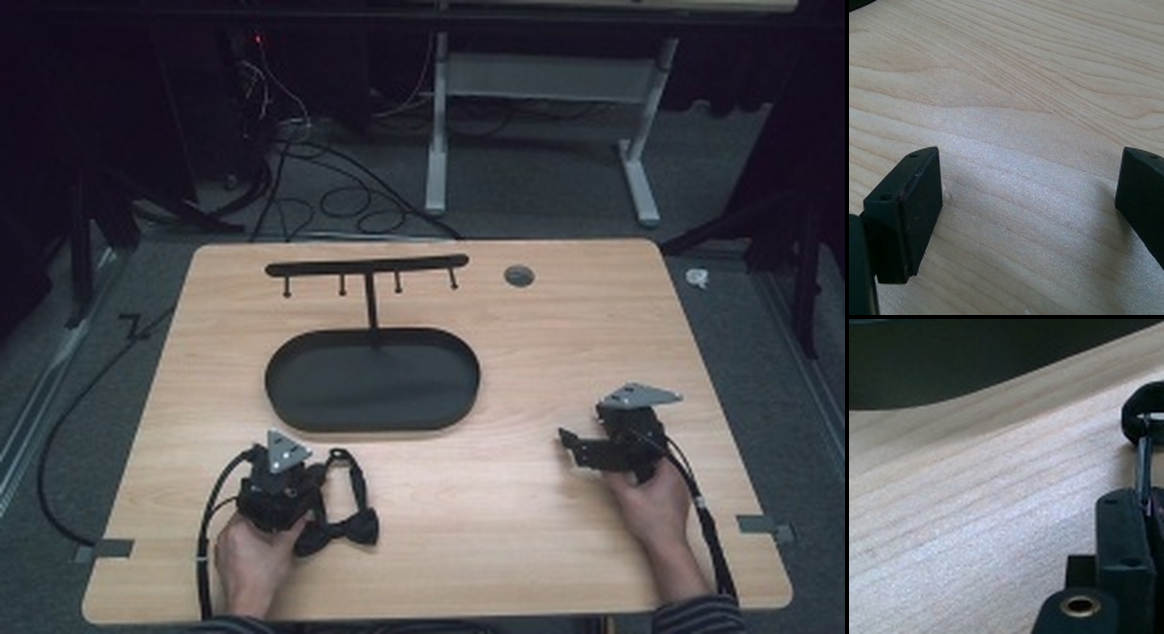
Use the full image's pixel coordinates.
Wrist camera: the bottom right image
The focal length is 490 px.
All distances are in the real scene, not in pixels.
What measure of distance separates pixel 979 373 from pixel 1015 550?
0.049 m

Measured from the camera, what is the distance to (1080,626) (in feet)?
0.212

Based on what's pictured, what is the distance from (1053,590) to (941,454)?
4.7 cm

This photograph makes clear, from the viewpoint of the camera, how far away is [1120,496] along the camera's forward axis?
3.71 inches

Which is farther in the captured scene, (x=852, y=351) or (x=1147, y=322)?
(x=1147, y=322)

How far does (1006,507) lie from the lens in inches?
4.75

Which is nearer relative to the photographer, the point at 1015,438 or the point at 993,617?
the point at 993,617

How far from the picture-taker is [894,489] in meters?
0.127

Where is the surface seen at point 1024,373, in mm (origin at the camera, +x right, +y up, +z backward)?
(6, 29, -140)

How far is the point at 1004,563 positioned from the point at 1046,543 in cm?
1.1

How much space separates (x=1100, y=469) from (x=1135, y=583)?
0.053 m

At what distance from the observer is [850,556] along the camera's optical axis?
4.71 inches

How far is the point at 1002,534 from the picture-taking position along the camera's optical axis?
0.117 meters

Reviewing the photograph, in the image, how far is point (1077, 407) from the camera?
0.133 m

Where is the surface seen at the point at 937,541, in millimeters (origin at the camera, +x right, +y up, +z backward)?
(-16, -15, -119)

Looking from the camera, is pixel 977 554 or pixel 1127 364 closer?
pixel 977 554

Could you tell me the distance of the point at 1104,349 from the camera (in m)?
0.142
